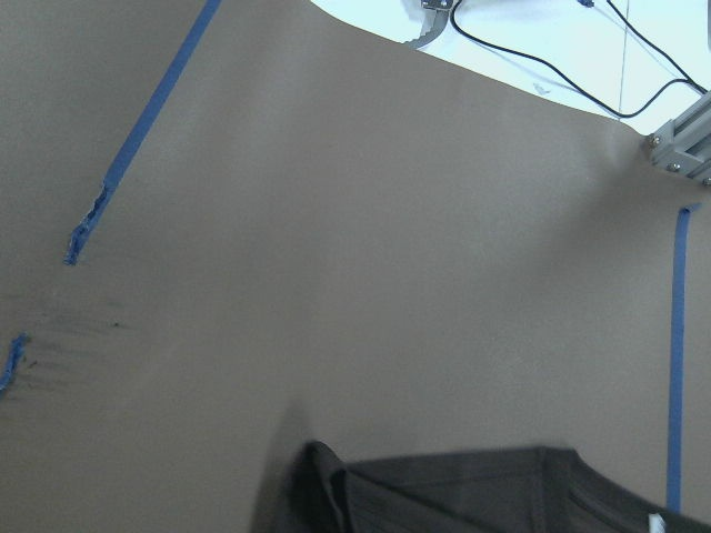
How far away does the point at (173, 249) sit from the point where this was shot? 31.9cm
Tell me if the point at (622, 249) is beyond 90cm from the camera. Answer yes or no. No
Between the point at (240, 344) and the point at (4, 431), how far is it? 12.7cm
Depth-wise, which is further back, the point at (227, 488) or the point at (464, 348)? The point at (464, 348)
